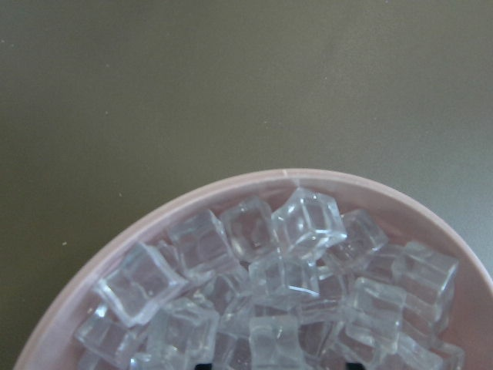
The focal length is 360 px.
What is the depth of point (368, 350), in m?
0.166
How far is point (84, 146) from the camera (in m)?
0.203
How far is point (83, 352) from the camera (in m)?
0.148
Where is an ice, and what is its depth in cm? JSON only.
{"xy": [144, 281], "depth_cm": 13.2}
